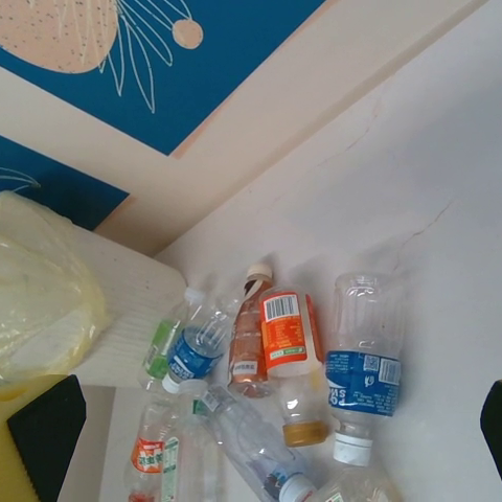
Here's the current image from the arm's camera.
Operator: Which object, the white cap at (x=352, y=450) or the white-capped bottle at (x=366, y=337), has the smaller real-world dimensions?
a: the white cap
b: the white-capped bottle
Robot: a
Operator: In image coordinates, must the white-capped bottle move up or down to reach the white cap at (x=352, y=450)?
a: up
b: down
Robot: b
